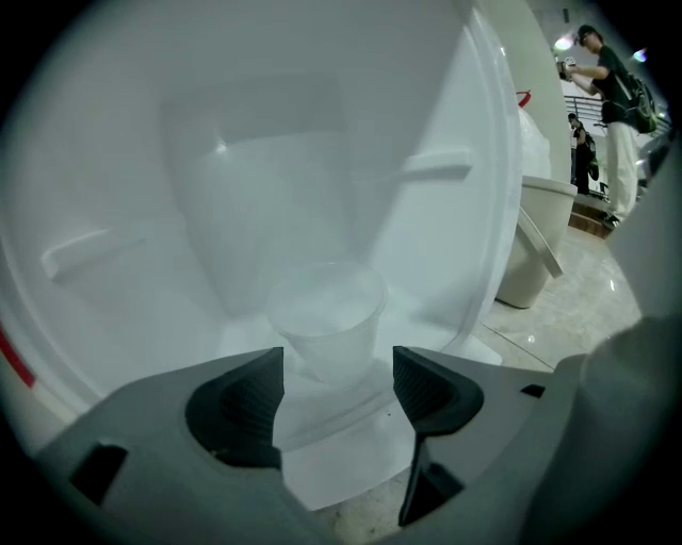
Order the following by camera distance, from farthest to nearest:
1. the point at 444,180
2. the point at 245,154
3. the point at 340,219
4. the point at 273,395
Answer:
the point at 340,219 → the point at 245,154 → the point at 444,180 → the point at 273,395

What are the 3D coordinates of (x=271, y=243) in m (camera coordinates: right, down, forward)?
(-0.078, -0.031, 0.168)

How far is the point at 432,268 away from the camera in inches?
5.16

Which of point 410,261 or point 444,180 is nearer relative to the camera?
point 444,180

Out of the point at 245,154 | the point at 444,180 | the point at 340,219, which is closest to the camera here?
the point at 444,180

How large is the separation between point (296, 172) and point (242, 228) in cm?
8.1

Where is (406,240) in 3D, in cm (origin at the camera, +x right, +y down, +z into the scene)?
(6.1, -2.9, 14.5)

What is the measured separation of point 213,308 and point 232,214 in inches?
4.24

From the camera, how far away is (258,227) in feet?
0.511

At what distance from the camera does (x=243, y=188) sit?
0.443 ft

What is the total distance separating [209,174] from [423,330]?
0.882 ft

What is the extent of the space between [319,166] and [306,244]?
3.54 inches

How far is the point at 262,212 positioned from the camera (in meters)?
0.152

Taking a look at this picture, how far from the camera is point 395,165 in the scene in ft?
0.402

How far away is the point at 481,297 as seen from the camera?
0.327 feet

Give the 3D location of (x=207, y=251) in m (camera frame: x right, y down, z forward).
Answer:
(-0.139, -0.020, 0.137)

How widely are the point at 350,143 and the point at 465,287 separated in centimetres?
18.7

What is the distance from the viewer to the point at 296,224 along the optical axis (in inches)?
6.80

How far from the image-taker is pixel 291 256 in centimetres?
18.4

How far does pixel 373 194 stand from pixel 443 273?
0.341ft

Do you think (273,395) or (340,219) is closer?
(273,395)

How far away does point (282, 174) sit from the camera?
0.146 metres

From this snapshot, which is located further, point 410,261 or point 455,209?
point 410,261
